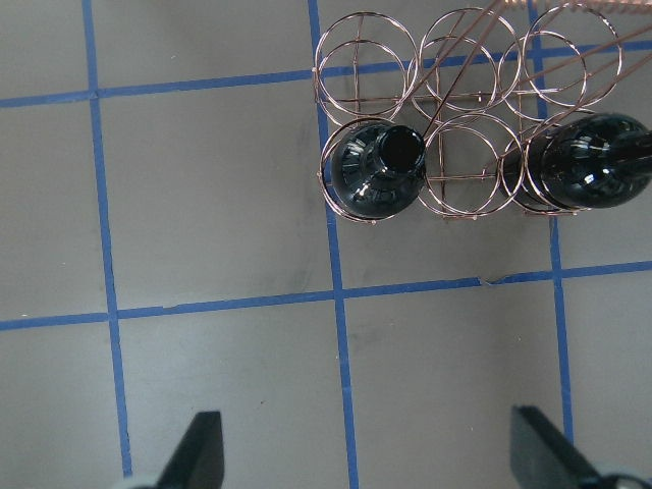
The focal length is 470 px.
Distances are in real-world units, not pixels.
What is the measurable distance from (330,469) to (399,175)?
1.257ft

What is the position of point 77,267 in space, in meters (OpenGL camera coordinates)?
(-0.274, -0.028, -0.506)

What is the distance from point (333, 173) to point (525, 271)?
0.889 ft

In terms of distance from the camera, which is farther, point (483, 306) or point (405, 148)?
point (483, 306)

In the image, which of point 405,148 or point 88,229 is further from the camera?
point 88,229

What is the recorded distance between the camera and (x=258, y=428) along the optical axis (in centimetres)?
51.0

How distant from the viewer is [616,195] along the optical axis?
1.116 feet

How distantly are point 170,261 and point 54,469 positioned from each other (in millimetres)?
261

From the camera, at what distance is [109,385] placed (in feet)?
1.667

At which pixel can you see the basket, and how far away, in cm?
(448, 101), 50.6 cm

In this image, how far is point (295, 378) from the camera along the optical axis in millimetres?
509

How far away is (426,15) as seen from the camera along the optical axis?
50.5 centimetres

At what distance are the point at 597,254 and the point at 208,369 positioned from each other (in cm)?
43.9

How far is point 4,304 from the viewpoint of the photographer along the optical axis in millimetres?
506

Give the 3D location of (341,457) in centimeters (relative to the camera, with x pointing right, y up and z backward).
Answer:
(1.1, -23.5, -51.1)

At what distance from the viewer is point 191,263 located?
50.7 centimetres

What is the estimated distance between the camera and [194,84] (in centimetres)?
50.4

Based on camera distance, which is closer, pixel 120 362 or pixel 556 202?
pixel 556 202
